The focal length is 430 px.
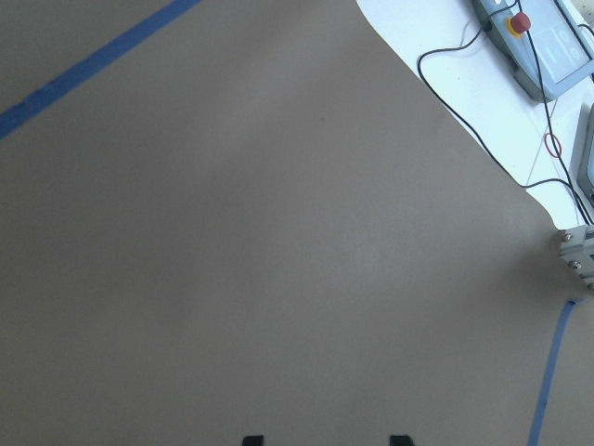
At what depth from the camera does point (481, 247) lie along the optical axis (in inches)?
14.30

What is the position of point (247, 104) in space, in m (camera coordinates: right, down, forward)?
(-0.034, -0.081, 0.290)

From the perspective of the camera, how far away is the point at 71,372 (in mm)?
199

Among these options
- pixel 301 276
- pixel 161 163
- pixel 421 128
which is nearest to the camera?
pixel 161 163

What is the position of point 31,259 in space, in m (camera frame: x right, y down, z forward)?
(-0.127, 0.016, 0.205)

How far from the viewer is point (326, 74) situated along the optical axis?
0.333m

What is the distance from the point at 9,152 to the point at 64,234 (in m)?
0.049

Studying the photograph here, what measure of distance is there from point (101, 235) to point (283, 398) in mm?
133

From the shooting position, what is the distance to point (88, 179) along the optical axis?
228mm

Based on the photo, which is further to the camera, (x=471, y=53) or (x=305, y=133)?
(x=471, y=53)

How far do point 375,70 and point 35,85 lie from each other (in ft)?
0.825

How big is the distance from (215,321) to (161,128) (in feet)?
0.385

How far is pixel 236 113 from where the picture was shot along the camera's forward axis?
0.931 feet

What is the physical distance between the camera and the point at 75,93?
0.779 feet

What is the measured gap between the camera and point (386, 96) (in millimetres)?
360

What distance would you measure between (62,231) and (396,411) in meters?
0.223

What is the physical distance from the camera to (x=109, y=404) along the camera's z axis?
0.203 metres

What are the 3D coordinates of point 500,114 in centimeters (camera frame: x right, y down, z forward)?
(29.7, -16.2, 63.0)

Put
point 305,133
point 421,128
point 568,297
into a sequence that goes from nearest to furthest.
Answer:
point 305,133 → point 421,128 → point 568,297

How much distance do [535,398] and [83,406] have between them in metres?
0.326

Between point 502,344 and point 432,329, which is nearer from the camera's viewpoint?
point 432,329

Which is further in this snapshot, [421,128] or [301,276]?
[421,128]

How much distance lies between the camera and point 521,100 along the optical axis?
667mm
